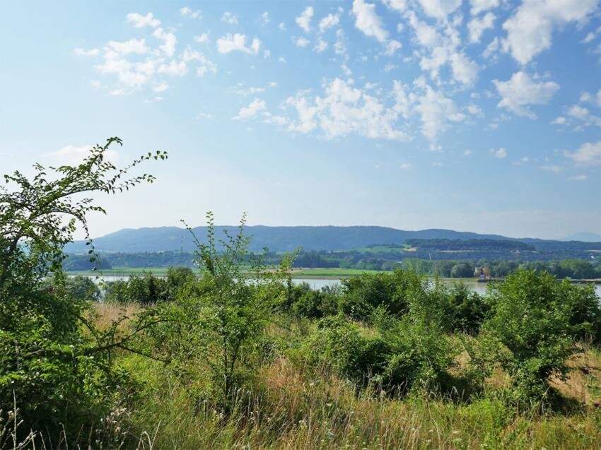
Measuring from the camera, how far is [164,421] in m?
3.71

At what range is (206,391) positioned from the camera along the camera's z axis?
470cm

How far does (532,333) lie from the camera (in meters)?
7.31

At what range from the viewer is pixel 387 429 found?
402 cm

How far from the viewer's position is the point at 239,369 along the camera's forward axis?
5070mm

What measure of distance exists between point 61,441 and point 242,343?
7.86ft

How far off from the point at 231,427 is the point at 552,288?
1008 cm

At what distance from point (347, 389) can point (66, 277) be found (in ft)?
11.5

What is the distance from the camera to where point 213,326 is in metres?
4.99

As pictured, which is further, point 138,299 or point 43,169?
point 138,299

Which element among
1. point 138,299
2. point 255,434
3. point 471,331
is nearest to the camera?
point 255,434

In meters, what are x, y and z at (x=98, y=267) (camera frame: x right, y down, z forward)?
(-1.65, 0.35, 3.78)

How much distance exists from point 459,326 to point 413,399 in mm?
8878

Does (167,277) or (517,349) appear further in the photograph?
(167,277)

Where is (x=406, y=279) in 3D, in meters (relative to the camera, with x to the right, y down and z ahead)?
(3.32, 1.70, 14.45)

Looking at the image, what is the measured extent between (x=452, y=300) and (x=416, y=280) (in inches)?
59.5

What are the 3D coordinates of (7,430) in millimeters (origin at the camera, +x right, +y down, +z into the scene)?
(-1783, 1251, 2816)

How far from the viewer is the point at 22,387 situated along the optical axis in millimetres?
2662

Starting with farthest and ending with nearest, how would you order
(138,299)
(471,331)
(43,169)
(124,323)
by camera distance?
(138,299) → (471,331) → (124,323) → (43,169)

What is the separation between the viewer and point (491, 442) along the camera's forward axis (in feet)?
12.9

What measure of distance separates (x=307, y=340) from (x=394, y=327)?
2.66m

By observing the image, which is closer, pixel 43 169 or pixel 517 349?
pixel 43 169

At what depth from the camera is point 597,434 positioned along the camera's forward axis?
504cm
